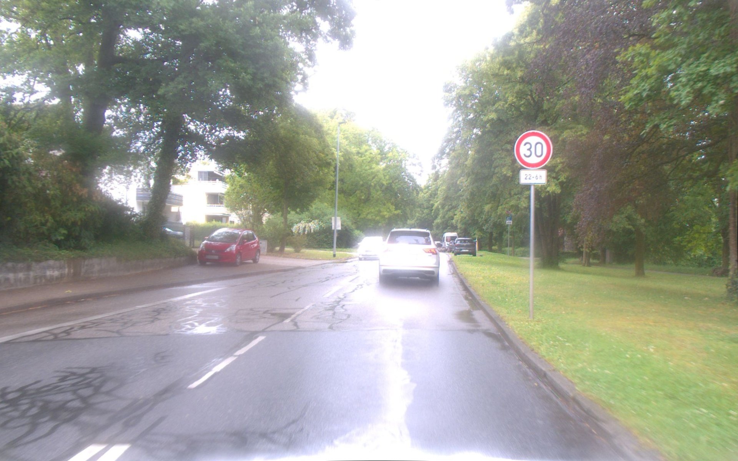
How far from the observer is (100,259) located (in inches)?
739

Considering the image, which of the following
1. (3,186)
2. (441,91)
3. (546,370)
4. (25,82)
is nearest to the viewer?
(546,370)

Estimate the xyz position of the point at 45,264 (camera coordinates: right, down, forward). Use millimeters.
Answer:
(-8699, 958, 16412)

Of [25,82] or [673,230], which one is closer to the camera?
[25,82]

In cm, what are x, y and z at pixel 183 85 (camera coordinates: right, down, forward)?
(-524, -369, 1702)

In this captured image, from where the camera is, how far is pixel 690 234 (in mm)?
45097

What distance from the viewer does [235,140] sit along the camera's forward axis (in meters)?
26.5

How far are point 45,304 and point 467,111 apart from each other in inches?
867

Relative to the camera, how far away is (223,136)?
2830 centimetres

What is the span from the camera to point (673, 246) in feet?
163

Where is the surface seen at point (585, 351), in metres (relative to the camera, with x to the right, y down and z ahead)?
(2.41, 1.37, 7.13)

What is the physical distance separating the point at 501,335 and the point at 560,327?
0.91 metres

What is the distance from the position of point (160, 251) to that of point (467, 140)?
636 inches

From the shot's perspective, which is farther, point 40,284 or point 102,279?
point 102,279

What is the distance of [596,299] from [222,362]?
8.70 m

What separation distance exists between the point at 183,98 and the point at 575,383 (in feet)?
55.6

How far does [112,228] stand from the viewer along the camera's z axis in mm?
22236

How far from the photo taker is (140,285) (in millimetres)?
17547

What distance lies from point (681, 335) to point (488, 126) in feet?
94.7

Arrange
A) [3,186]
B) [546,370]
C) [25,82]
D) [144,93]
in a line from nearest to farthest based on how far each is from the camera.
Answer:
[546,370] < [3,186] < [144,93] < [25,82]

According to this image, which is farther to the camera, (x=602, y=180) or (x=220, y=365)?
(x=602, y=180)

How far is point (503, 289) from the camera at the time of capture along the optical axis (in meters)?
14.8

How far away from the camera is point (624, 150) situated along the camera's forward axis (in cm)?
1703
